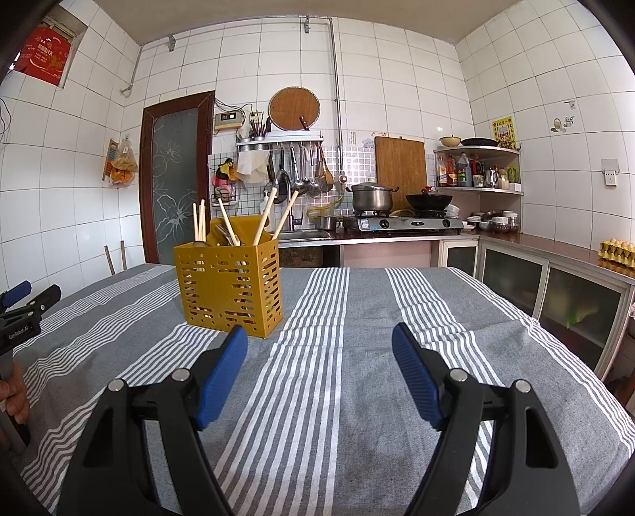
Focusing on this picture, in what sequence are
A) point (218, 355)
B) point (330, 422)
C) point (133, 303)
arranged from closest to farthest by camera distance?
1. point (218, 355)
2. point (330, 422)
3. point (133, 303)

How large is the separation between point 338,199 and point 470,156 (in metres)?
1.16

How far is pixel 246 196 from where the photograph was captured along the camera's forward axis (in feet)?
5.27

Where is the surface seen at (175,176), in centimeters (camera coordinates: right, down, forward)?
(-106.6, -62.9, 151.9)

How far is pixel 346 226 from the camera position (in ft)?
5.00

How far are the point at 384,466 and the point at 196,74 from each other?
2.25 m

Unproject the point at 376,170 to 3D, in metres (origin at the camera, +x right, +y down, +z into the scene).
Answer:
(0.427, -0.669, 1.681)

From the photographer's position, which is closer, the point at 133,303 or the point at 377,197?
the point at 133,303

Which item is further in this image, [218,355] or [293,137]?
[293,137]

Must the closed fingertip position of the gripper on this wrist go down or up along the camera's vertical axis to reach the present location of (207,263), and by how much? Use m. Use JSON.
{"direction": "up", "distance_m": 0.033}

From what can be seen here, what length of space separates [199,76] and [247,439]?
2166 millimetres

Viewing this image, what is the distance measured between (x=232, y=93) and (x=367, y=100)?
1023 millimetres

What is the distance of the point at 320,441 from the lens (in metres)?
0.15

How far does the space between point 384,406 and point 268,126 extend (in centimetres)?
174.0

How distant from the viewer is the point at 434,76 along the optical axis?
155.5 cm

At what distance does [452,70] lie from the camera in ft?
5.09

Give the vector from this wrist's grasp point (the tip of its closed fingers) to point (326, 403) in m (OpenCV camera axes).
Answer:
(0.007, 0.095, 0.068)

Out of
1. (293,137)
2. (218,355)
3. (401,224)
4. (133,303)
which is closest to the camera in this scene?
(218,355)

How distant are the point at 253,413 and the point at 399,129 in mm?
1987

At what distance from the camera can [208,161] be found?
151.5 centimetres

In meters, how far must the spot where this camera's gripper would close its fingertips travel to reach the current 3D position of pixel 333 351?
0.17

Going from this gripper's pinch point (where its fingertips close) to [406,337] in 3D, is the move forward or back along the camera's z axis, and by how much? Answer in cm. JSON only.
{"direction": "back", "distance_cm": 3.4}

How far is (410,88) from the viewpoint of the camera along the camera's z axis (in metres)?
1.56

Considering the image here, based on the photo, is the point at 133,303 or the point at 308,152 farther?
the point at 308,152

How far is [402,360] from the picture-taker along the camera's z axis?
0.10 meters

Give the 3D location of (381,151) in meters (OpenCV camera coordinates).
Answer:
(0.473, -0.813, 1.638)

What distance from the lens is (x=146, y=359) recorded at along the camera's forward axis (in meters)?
0.24
